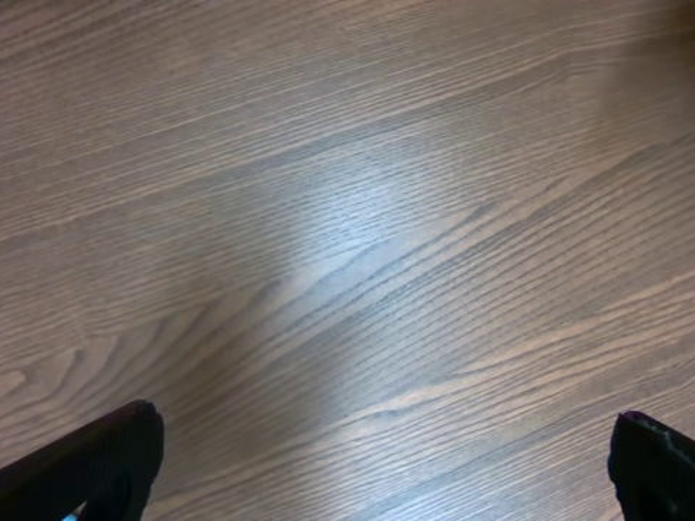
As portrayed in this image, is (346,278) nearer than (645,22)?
Yes

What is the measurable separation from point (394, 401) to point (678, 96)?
38.0 centimetres

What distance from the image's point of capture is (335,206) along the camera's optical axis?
37.5cm

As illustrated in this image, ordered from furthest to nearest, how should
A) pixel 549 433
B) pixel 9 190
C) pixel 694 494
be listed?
pixel 549 433 → pixel 9 190 → pixel 694 494

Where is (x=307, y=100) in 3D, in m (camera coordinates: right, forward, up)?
(-0.031, 0.377, 0.127)

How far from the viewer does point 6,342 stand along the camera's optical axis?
13.78 inches

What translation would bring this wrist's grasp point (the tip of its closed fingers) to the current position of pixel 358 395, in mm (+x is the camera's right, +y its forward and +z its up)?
(1, 275, -72)

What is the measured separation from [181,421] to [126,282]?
0.110 meters

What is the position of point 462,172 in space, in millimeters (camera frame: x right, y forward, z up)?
(96, 386, 73)

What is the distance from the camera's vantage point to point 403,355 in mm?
375

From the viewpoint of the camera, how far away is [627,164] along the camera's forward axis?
1.313 ft

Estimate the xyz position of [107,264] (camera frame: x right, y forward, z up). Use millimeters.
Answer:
(-173, 358, -3)

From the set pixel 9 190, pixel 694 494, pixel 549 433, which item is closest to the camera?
pixel 694 494

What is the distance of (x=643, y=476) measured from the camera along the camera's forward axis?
79mm

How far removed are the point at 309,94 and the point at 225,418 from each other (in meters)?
0.258

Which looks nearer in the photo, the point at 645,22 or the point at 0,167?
the point at 0,167

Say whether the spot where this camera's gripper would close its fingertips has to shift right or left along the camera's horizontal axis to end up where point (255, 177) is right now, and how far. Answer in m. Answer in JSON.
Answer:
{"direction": "left", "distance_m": 0.078}

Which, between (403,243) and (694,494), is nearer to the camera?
(694,494)

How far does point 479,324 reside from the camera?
0.382 metres

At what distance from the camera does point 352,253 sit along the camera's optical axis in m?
0.375

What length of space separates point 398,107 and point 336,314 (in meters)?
0.175

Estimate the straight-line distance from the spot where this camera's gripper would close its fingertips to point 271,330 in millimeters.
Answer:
280

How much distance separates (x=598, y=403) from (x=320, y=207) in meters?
0.290

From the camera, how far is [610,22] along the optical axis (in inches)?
15.93

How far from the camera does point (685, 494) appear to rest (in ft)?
0.225

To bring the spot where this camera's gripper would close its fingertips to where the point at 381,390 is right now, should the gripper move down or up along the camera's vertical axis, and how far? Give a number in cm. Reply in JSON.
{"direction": "down", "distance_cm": 6.9}
